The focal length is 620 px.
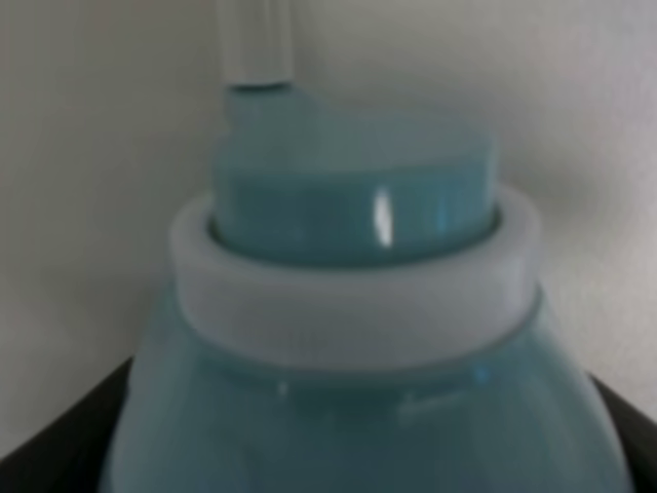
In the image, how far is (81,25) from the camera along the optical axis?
0.12 metres

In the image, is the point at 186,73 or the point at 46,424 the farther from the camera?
the point at 186,73

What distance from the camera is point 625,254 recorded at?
0.12 metres

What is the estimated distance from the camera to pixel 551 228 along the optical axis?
0.12 m

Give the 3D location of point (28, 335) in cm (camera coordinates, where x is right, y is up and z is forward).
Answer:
(-6.8, -1.9, 14.3)

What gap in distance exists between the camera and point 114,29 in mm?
118

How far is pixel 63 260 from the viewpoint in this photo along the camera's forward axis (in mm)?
136

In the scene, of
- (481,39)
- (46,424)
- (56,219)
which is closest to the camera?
(46,424)

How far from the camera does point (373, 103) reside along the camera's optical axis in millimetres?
119

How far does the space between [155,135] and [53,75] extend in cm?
2.2

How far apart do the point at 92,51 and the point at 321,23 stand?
44 millimetres

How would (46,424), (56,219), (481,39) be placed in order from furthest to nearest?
(56,219), (481,39), (46,424)

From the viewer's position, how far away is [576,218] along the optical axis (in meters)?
0.12

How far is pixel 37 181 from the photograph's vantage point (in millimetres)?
130

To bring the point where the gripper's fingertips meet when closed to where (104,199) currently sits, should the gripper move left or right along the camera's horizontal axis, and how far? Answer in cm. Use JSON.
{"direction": "left", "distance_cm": 5.1}

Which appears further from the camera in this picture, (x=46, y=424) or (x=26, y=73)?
(x=26, y=73)

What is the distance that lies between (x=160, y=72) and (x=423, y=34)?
5.0cm

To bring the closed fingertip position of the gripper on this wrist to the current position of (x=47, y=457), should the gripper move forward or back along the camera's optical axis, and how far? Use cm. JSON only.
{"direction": "back", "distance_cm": 3.2}

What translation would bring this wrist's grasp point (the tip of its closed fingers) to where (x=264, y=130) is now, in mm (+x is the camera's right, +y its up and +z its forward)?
(-17, 55, 6)

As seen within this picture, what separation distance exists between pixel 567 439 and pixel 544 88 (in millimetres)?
65

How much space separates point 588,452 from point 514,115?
6.2 cm

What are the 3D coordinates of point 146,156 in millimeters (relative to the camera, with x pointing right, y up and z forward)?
(-36, 19, 126)

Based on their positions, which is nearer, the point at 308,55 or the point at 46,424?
the point at 46,424

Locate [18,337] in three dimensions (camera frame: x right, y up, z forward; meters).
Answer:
(-0.070, -0.020, 0.143)

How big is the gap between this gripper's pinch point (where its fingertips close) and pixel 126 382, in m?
0.04

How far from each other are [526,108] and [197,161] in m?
0.07

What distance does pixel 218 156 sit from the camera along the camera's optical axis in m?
0.13
